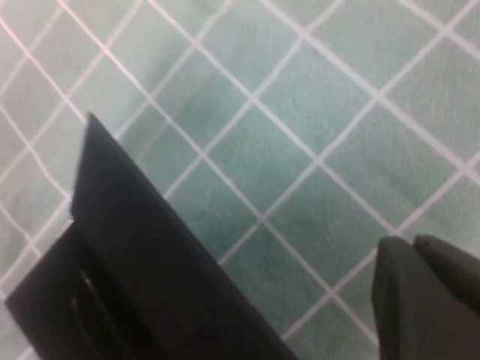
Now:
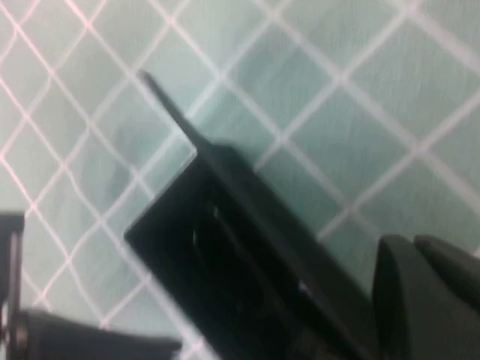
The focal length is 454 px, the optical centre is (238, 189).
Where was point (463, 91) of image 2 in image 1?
[295, 167]
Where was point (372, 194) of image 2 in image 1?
[229, 253]
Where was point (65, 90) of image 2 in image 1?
out of view
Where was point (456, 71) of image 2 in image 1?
[289, 151]
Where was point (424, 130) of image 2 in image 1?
[267, 199]
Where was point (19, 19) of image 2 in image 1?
out of view
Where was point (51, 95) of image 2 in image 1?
out of view
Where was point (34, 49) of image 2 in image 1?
out of view
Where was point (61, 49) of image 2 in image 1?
out of view
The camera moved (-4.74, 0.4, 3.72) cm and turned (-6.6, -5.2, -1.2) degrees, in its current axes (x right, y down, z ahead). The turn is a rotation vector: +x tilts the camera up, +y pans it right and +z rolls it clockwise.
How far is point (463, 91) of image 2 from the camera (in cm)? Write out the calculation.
Same point in image 1: (295, 167)
Lens distortion: small
Corrected for the turn = (295, 167) rotated by (6.6, 5.2, 1.2) degrees = (339, 115)
Disparity in x = 339 − 463 = -124 px
Pixels from centre = 339 − 238 = 101 px
Depth = (focal length × move right − pixels from centre × move ahead) / disparity = (454 × (-4.74) − 101 × 3.72) / (-124) = (-2151.96 − 375.72) / (-124) = -2527.68 / (-124) = 20.4 cm
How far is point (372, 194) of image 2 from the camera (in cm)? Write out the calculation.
Same point in image 1: (229, 253)
Lens distortion: small
Corrected for the turn = (229, 253) rotated by (6.6, 5.2, 1.2) degrees = (269, 201)
Disparity in x = 269 − 372 = -103 px
Pixels from centre = 269 − 238 = 31 px
Depth = (focal length × move right − pixels from centre × move ahead) / disparity = (454 × (-4.74) − 31 × 3.72) / (-103) = (-2151.96 − 115.32) / (-103) = -2267.28 / (-103) = 22.0 cm
